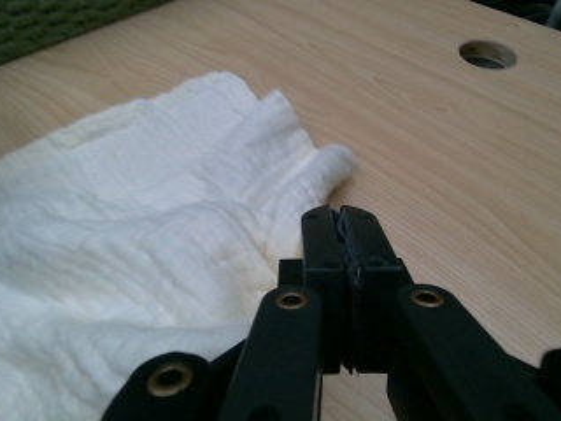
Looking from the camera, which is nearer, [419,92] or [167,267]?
[167,267]

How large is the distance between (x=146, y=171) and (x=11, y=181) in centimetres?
8.5

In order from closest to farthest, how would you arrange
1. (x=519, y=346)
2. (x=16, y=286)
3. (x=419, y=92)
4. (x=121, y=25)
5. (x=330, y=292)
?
(x=330, y=292) < (x=519, y=346) < (x=16, y=286) < (x=419, y=92) < (x=121, y=25)

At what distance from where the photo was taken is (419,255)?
203mm

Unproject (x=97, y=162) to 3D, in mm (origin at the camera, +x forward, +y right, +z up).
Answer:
(260, -121, 32)

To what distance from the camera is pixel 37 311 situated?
0.194 m

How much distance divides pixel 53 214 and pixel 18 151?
0.072m

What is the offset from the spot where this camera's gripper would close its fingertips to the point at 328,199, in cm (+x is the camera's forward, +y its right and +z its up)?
(11.9, 1.4, 1.3)

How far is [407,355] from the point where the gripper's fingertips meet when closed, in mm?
50

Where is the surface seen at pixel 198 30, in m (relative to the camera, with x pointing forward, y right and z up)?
(0.369, -0.078, 0.173)

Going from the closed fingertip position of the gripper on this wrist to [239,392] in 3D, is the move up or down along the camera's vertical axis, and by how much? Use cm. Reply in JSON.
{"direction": "down", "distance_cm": 1.7}

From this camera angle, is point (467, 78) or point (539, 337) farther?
point (467, 78)

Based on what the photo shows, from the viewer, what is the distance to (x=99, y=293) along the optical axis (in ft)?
0.650

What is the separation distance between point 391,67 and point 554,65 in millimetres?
140

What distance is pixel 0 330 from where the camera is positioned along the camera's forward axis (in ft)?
0.619

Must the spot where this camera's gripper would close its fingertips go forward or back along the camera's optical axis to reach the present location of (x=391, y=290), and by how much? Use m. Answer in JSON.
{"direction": "back", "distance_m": 0.038}

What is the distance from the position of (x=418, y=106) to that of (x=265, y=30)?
0.170 m

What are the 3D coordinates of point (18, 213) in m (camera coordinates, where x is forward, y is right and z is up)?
(0.235, -0.156, -0.002)

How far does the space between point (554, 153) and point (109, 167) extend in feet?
0.977

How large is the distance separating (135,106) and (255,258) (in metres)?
0.171

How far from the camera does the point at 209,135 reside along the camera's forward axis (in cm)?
27.1

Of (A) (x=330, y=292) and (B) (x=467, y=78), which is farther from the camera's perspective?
(B) (x=467, y=78)

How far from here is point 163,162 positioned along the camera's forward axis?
256mm

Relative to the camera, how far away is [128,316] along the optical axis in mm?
189

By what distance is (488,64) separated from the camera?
33.2 cm

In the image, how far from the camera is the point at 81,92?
312 millimetres

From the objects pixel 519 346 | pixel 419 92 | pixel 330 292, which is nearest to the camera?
pixel 330 292
